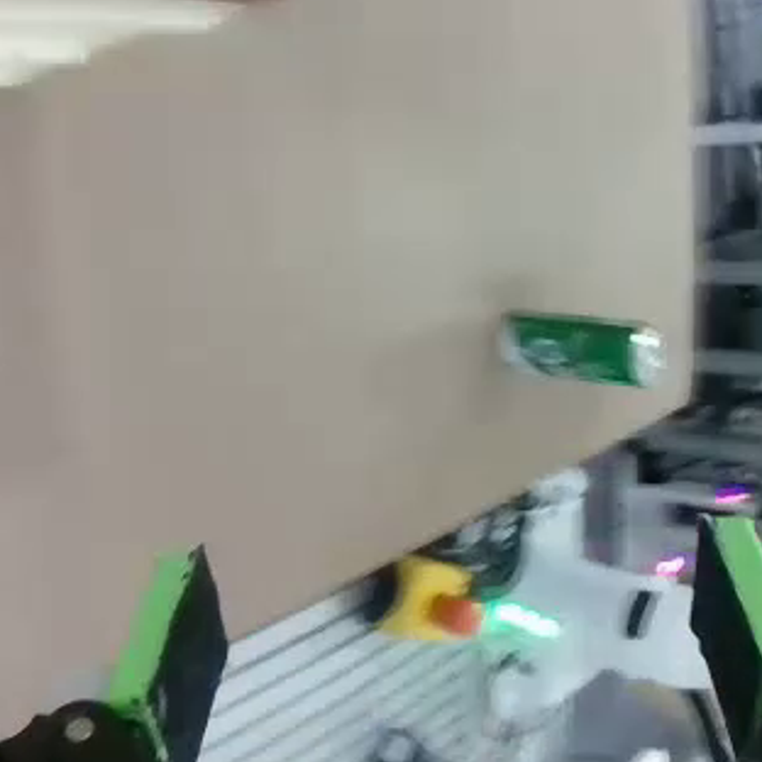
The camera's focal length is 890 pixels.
What width must the gripper clear to close on the can @ (580,348)?
1: 131 mm
2: 29 mm
3: 48 mm
4: 79 mm

3

What is the depth value of the can @ (580,348)?
1: 311 mm
2: 673 mm

2

how long is the can @ (580,348) actually, not in the image
1: 136 mm
2: 296 mm

1

